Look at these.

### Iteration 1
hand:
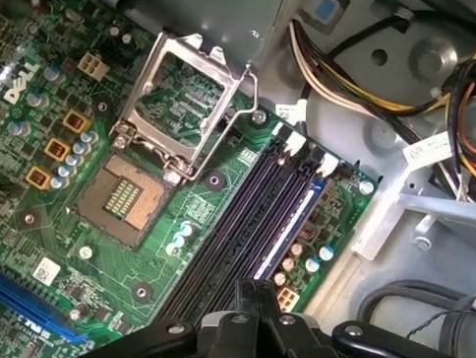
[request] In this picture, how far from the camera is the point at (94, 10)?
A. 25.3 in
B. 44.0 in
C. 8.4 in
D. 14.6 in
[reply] C. 8.4 in
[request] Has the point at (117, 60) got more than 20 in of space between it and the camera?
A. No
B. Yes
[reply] A. No
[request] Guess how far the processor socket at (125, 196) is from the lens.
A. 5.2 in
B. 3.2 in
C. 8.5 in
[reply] C. 8.5 in
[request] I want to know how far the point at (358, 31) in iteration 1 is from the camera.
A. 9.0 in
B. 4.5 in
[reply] A. 9.0 in

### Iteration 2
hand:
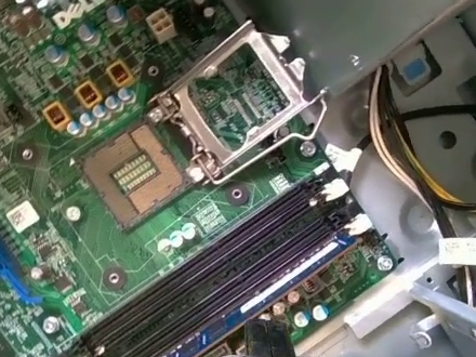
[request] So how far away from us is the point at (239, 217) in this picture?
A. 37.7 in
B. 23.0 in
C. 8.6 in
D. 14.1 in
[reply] C. 8.6 in
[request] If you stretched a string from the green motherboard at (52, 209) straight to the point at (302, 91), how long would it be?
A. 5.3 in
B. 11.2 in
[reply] A. 5.3 in
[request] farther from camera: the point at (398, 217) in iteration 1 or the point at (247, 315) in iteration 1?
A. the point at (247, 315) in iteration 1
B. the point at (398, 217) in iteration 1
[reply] B. the point at (398, 217) in iteration 1
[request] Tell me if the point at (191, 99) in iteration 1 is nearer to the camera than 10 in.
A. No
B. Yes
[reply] B. Yes
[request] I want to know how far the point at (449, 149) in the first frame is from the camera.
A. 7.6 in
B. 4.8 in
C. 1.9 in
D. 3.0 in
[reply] A. 7.6 in
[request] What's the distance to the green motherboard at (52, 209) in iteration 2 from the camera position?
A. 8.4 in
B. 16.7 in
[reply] A. 8.4 in
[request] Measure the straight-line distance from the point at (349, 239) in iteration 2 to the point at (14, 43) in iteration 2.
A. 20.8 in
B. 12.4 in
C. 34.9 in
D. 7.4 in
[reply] D. 7.4 in
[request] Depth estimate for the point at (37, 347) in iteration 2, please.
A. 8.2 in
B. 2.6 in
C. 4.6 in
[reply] A. 8.2 in
